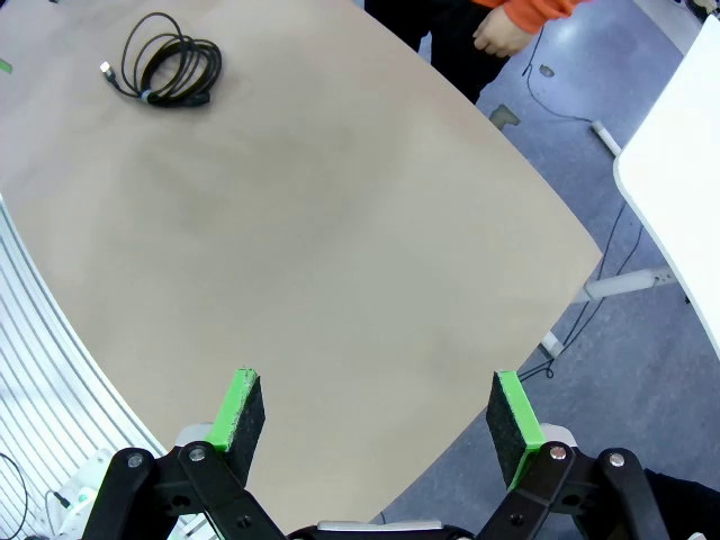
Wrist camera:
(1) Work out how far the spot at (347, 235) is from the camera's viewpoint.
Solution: Around 47.8 cm.
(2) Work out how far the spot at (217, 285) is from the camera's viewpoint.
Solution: Around 44.9 cm.
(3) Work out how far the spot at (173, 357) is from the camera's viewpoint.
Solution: Around 42.9 cm.
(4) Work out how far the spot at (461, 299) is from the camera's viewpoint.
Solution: Around 48.6 cm.
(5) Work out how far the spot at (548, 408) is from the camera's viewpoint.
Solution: Around 140.3 cm.
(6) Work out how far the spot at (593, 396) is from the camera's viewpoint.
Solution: Around 143.5 cm.
